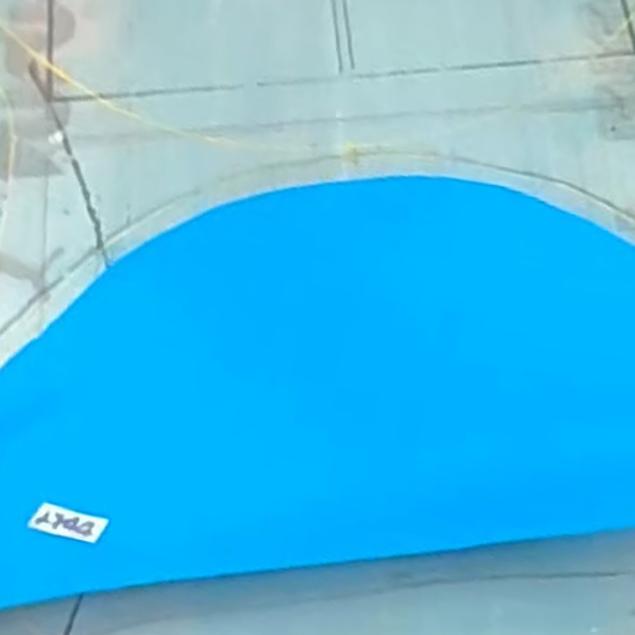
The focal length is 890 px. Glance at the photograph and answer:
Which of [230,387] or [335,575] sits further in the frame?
[230,387]

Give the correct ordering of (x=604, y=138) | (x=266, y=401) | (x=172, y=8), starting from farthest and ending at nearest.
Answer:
(x=172, y=8) > (x=604, y=138) > (x=266, y=401)

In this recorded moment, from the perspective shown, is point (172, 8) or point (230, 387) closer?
point (230, 387)

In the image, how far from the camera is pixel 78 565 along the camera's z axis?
43.3cm

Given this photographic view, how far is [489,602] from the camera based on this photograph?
1.375 feet

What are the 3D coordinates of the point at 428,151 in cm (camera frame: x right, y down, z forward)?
(6.7, -9.7, 54.4)

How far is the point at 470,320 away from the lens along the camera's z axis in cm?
50.1

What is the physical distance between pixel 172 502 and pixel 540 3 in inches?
15.29

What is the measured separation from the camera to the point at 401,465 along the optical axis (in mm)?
473

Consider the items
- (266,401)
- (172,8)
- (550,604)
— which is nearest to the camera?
(550,604)

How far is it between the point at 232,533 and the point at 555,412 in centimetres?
18.2

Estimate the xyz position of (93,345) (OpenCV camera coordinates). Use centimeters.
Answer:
(-11.9, 1.6, 49.2)

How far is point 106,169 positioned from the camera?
0.554 metres

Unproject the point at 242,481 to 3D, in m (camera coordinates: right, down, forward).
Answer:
(-0.039, 0.087, 0.471)

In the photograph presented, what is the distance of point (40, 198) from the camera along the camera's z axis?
1.801 ft

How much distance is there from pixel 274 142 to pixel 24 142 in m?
0.149

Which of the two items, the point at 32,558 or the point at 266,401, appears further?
the point at 266,401

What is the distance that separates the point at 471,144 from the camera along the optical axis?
1.784 feet

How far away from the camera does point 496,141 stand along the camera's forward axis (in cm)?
54.4

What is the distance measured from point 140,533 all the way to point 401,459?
140 mm

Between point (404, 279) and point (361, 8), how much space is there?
0.191 meters

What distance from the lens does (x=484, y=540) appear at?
447 millimetres

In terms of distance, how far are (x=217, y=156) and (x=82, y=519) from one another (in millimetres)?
236
